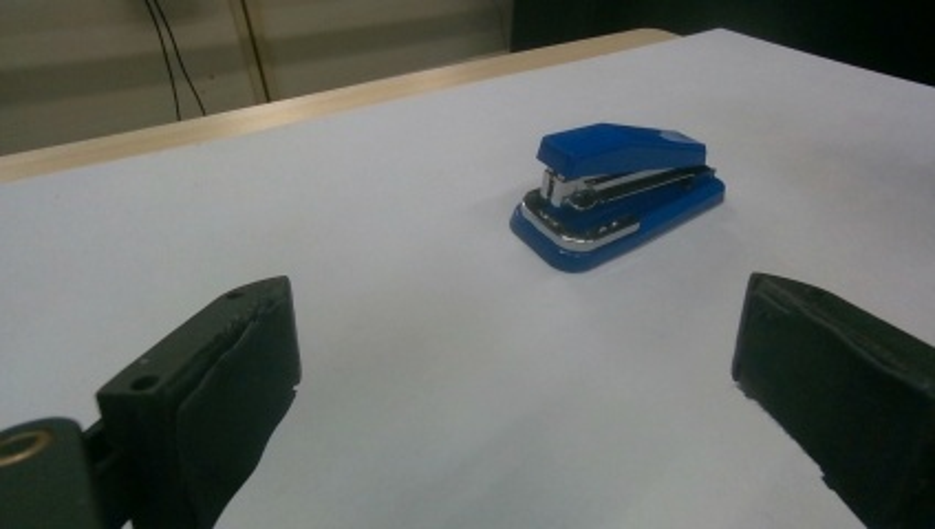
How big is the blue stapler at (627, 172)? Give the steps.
Real size ≈ 11.2 cm
Edge pixels: (515, 228), (693, 140)
Size in pixels = sqrt((693 - 515)^2 + (228 - 140)^2) = 199 px
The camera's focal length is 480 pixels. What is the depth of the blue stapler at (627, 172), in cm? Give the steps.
Depth = focal length * real size / size in pixels = 480 * 11.2 / 199 = 27.0 cm
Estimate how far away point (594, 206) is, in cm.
24.7
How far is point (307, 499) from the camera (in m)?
0.156
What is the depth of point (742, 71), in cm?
47.0
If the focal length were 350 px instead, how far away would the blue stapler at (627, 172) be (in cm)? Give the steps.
Depth = focal length * real size / size in pixels = 350 * 11.2 / 199 = 19.7 cm
